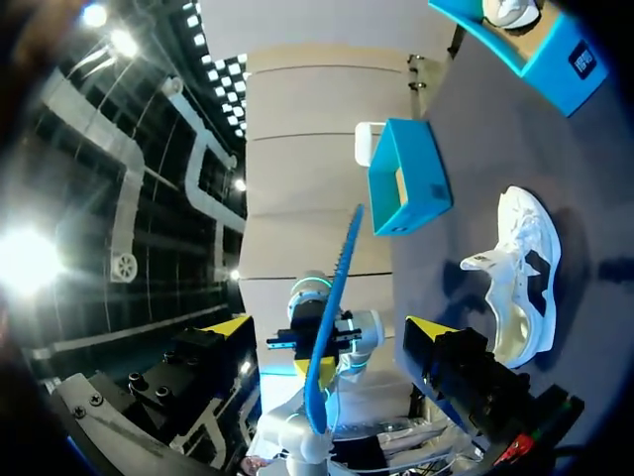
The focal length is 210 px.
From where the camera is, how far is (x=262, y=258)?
182.5 centimetres

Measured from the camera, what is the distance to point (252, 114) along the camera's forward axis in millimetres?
1791

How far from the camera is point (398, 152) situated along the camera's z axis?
0.517 metres

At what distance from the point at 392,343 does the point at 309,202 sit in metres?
1.727

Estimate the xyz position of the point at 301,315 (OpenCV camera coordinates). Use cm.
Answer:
(-4.4, 10.9, 30.2)

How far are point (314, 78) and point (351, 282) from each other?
2087mm

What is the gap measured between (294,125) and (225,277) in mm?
4507

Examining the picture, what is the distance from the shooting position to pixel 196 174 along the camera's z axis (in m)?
3.818

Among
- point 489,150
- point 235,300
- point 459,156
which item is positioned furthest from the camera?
point 235,300

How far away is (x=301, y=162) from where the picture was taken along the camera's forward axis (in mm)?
1963

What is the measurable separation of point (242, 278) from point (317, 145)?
147.3cm

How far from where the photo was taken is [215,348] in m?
0.065

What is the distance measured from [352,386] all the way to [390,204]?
1.963 m

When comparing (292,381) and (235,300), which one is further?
(235,300)

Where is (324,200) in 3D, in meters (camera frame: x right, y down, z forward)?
(-0.060, -0.428, 2.040)

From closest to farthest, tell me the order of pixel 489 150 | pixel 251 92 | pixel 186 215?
pixel 489 150 → pixel 251 92 → pixel 186 215

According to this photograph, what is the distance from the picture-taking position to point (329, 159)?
1973mm

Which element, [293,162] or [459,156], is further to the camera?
[293,162]

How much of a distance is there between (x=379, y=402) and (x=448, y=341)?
2.568 m

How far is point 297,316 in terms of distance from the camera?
0.976 ft

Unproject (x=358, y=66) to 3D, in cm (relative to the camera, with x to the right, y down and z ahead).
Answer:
(29.4, -189.0, 161.9)

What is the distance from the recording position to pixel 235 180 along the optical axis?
4.992 m

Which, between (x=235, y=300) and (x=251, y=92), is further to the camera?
(x=235, y=300)
